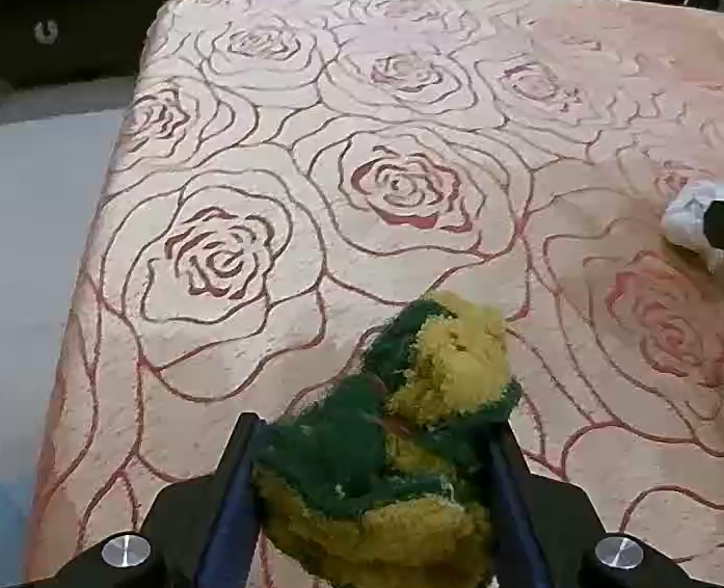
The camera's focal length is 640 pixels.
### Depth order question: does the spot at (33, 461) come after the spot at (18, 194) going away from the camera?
No.

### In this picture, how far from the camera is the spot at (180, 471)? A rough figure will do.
7 inches.

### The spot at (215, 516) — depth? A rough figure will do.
3 inches.

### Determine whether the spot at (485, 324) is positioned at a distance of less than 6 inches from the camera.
Yes.

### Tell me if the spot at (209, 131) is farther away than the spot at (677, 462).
Yes.

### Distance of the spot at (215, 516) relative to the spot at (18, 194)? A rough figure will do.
44 inches.

